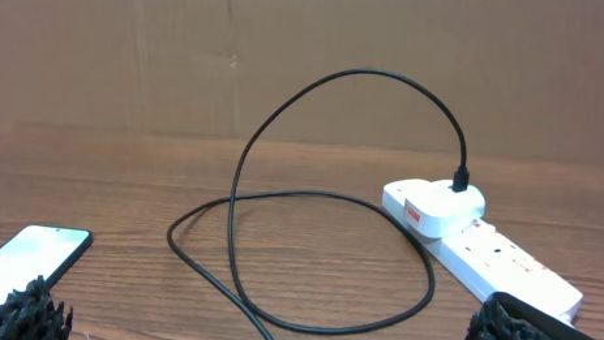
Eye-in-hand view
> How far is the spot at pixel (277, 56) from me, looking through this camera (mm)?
587 mm
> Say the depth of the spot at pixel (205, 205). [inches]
18.4 in
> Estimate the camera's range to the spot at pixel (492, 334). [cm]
9.5 cm
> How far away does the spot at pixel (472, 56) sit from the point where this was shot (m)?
0.558 m
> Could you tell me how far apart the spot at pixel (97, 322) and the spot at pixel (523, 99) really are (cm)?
56.0 cm
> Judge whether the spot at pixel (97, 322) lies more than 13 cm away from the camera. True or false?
true
